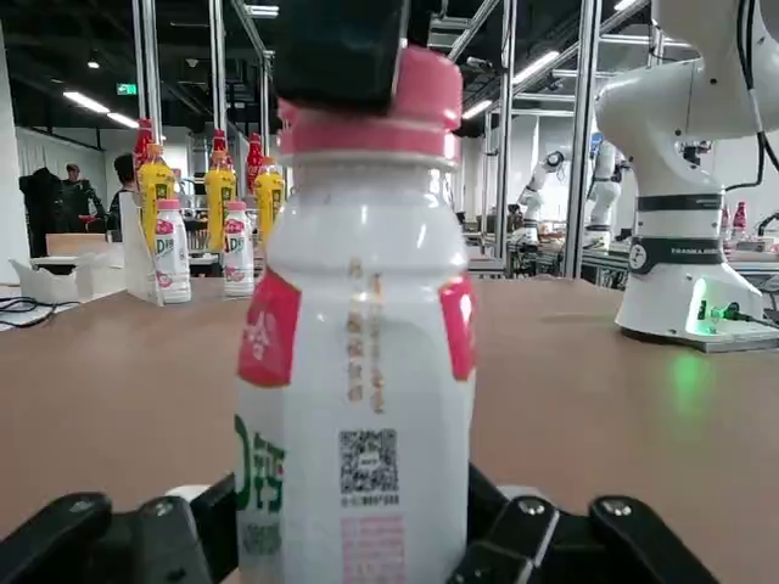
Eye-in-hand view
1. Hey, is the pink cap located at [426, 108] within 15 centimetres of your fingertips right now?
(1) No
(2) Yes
(2) Yes
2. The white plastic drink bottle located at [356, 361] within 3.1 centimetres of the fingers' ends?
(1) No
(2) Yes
(1) No
